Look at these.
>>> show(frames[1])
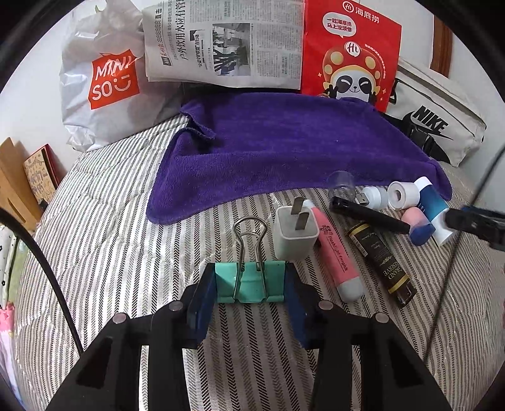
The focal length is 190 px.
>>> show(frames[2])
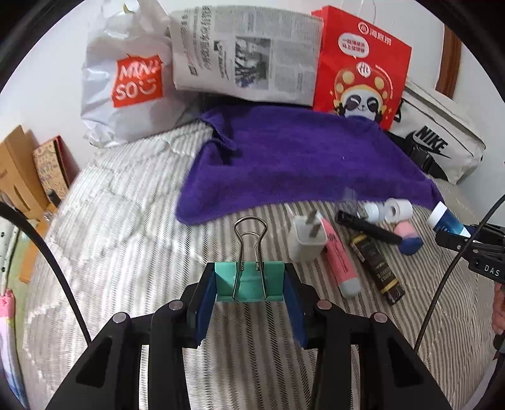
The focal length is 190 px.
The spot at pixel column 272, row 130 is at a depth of 30cm.
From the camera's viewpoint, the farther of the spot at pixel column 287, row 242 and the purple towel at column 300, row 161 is the purple towel at column 300, row 161.
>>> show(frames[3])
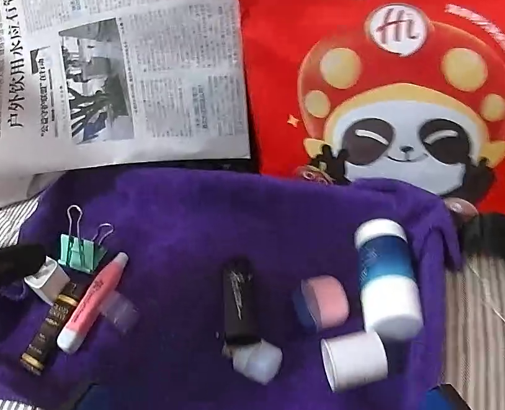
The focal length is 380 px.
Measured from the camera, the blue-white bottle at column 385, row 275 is 21cm away.
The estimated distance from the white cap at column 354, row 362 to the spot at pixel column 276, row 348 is 5cm.
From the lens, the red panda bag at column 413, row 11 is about 19cm away.
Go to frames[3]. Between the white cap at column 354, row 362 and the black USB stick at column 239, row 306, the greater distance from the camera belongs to the black USB stick.
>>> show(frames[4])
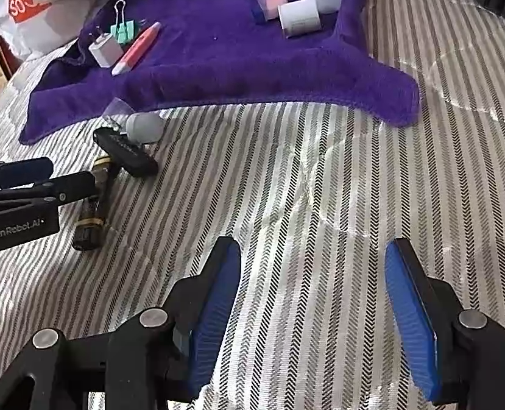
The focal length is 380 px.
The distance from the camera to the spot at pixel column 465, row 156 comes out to 18cm.
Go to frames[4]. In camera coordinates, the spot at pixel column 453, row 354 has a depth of 7cm.
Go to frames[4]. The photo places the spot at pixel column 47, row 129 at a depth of 35cm.
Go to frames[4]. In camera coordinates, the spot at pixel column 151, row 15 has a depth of 42cm.
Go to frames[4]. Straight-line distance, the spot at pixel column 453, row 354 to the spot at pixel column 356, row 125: 17cm.
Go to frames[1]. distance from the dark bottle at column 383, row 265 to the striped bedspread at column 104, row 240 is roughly 23cm
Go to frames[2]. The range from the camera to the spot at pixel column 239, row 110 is 30cm.
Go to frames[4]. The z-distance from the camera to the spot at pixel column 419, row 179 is 19cm.
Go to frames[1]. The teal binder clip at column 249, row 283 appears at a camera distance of 11cm.
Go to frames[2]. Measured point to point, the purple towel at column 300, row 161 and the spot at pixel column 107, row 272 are 26cm apart.
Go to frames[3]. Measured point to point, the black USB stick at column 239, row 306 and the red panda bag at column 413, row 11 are 21cm apart.
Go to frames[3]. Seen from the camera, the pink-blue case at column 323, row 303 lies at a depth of 22cm.
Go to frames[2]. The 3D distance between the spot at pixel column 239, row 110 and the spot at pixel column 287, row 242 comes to 25cm.
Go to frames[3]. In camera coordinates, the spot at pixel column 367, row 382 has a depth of 19cm.
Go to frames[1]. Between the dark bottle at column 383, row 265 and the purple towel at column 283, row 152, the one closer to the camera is the dark bottle.
